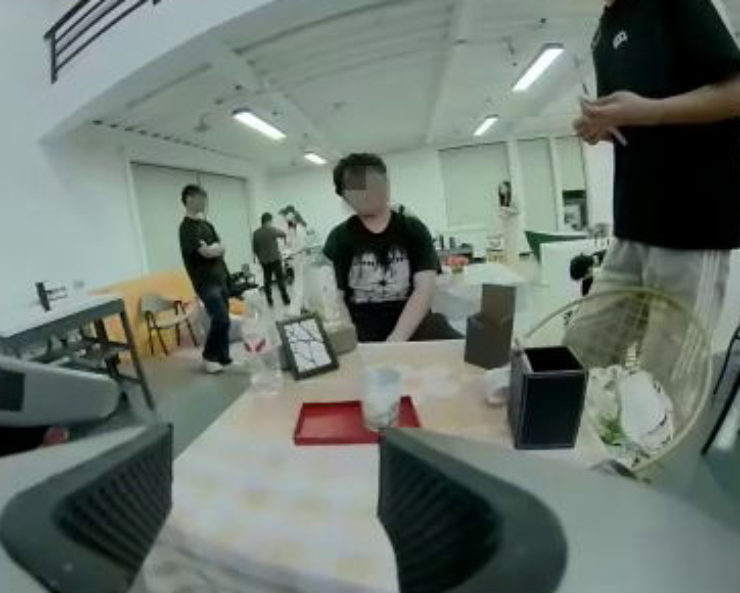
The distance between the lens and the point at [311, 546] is 28.1 centimetres.
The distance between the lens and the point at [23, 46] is 112.8 centimetres.
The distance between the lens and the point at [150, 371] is 234.2 centimetres.
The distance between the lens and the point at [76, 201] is 203.0 centimetres.
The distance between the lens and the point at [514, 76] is 356.7 centimetres.
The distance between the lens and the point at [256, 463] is 40.5 centimetres.
